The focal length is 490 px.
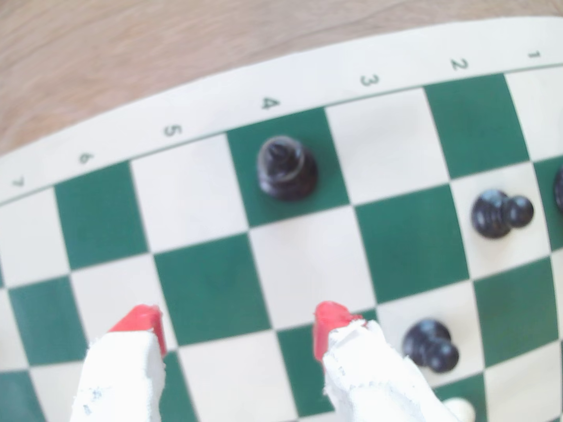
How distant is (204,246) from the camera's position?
0.173 metres

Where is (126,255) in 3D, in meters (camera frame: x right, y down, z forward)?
(-0.058, 0.017, 0.175)

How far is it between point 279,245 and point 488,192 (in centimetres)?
7.9

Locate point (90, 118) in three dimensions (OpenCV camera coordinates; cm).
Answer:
(-7.7, -3.8, 17.9)

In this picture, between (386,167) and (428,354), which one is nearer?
(428,354)

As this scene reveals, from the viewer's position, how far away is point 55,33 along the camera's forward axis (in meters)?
0.182

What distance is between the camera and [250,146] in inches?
6.79

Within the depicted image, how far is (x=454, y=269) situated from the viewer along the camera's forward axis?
165mm

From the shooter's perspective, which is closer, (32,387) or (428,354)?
(428,354)

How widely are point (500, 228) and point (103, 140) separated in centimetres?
15.2

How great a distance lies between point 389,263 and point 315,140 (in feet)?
0.168

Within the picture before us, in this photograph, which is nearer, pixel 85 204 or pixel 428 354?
pixel 428 354

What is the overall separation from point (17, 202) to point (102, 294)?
0.057 metres

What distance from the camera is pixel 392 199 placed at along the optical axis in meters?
0.168

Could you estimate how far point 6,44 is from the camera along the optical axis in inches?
7.26

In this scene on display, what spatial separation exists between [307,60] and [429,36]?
50 millimetres

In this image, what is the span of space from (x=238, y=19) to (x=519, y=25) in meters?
0.118

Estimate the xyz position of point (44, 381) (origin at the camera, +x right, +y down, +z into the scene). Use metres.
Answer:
(-0.103, 0.074, 0.175)

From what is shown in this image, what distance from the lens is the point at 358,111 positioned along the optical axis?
0.557 feet

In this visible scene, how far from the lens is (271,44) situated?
174mm

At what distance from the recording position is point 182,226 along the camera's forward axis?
173 mm
